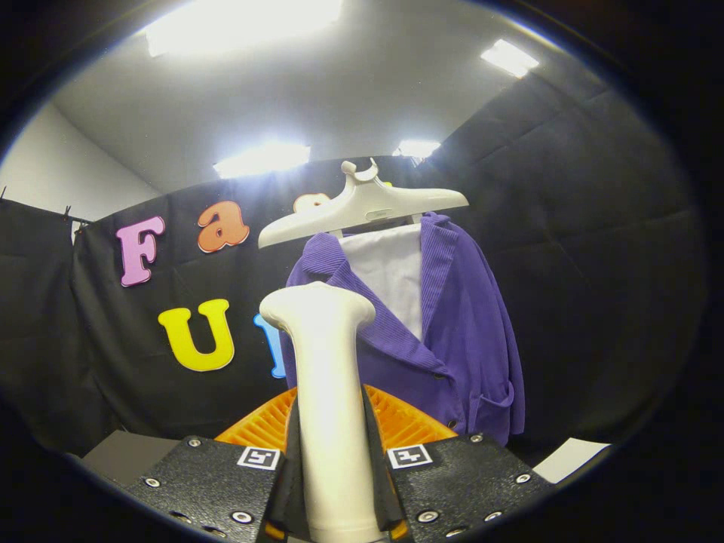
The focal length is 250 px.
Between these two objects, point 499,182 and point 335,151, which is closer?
point 499,182

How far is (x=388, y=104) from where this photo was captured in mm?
2121

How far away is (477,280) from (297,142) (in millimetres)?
3026

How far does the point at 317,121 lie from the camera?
2.227m

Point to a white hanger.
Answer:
(363,207)

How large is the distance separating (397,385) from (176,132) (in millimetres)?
2707

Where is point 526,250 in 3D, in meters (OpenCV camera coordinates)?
(0.546, -0.086, 0.685)

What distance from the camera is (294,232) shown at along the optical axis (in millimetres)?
375

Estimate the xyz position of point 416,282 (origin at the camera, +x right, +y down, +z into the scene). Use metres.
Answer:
(0.083, 0.018, 0.367)

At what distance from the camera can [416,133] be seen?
290.1 cm

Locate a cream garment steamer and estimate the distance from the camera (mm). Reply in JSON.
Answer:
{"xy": [326, 392], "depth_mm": 107}

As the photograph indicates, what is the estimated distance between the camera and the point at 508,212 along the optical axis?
73.2cm

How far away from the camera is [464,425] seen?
12.04 inches

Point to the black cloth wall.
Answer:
(597, 264)

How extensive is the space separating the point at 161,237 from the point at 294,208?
609 mm

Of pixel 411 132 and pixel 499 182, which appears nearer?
pixel 499 182

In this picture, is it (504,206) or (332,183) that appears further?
(332,183)

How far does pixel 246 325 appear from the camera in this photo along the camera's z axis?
84.6cm

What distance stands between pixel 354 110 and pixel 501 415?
2964 millimetres

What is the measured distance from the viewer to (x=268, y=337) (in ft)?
2.809

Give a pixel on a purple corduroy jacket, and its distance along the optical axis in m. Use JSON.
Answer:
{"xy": [446, 332], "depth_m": 0.345}
